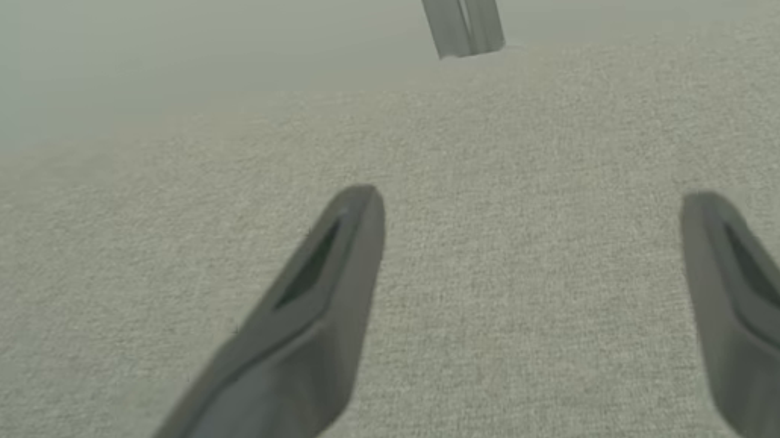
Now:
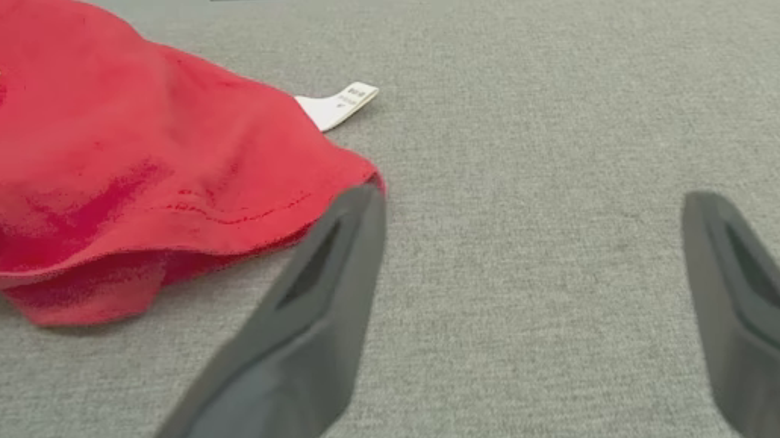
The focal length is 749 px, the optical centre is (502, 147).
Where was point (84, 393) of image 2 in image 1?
[456, 420]
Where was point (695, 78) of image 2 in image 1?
out of view
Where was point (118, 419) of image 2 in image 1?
out of view
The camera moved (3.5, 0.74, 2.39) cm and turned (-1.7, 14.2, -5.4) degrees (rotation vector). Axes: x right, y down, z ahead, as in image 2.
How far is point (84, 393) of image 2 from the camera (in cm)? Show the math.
Same point in image 1: (456, 420)
Lens distortion: small
Without the rotation = (456, 420) rotated by (1.7, -14.2, 5.4) degrees = (238, 394)
Shift in x = 238 − 84 = 154 px
Pixels from centre = 238 − 502 = -264 px
Depth = (focal length × move right − pixels from centre × move ahead) / shift = (749 × 3.5 − (-264) × 2.39) / 154 = (2621.5 − (-630.96)) / 154 = 3252.46 / 154 = 21.1 cm
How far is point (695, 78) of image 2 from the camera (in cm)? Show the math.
Same point in image 1: out of view, so can't triangulate
Depth ≈ 35.9 cm
